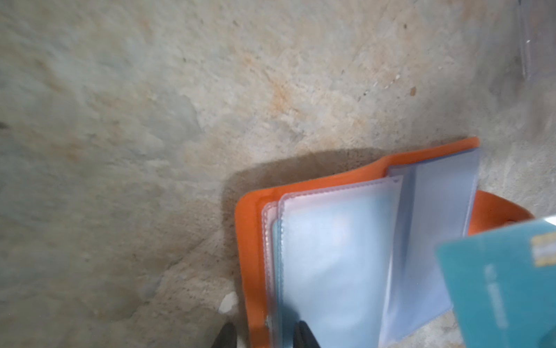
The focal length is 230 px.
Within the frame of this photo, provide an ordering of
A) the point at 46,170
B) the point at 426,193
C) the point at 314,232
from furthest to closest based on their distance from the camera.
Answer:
the point at 426,193 → the point at 314,232 → the point at 46,170

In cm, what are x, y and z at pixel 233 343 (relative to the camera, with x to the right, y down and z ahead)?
(-1.6, 5.7, 7.7)

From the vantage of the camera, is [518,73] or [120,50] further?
[518,73]

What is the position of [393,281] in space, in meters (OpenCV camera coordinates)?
(0.058, 0.051, 0.116)

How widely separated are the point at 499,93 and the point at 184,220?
0.182m

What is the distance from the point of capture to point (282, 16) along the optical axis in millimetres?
81

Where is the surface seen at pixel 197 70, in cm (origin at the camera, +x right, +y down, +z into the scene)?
(-2.4, -2.8, 7.1)

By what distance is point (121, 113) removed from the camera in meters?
0.064

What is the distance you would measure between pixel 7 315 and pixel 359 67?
0.137 meters

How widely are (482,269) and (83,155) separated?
12.9 cm

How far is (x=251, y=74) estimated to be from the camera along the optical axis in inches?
3.12

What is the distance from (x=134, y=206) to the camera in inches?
2.67

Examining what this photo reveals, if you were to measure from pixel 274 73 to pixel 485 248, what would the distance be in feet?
0.291

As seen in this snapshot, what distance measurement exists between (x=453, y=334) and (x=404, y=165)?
171 mm

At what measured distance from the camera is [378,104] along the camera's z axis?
0.106 meters

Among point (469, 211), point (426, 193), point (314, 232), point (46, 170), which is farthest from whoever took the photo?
point (469, 211)

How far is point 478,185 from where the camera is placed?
158 mm

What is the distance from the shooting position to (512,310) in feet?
0.266

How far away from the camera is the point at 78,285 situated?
63 millimetres

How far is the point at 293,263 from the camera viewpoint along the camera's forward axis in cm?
8.6

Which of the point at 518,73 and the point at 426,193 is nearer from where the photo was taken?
the point at 426,193

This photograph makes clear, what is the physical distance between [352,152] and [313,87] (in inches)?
1.24

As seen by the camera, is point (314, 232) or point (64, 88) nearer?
point (64, 88)
